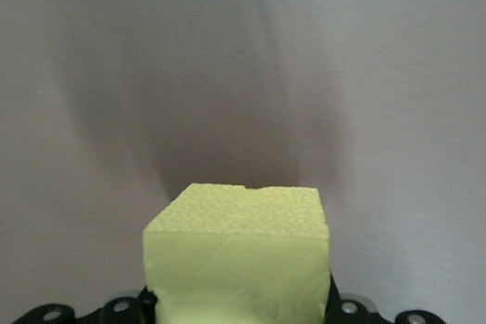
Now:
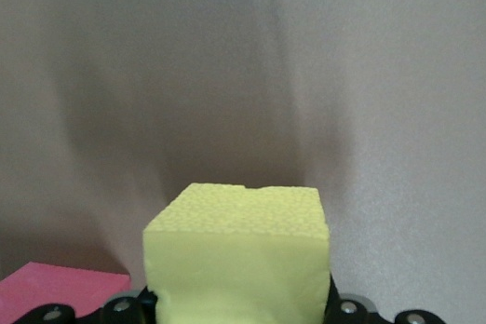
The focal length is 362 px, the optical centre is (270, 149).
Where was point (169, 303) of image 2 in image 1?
moved
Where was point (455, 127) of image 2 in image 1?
out of view
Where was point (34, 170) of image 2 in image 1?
out of view
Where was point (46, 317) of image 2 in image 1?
on the gripper
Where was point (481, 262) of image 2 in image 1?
out of view
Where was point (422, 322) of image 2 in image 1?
on the gripper
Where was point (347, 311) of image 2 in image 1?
on the gripper
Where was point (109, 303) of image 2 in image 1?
on the gripper
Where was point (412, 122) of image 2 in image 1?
out of view
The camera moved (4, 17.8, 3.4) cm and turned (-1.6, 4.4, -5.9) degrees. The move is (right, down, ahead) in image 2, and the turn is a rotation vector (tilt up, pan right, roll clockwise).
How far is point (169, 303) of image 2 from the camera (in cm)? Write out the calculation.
In image 1: it moved, so can't triangulate
Depth by eye ≈ 11.7 cm
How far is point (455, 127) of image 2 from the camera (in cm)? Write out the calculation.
In image 1: out of view, so can't triangulate
Depth by eye ≈ 17.6 cm
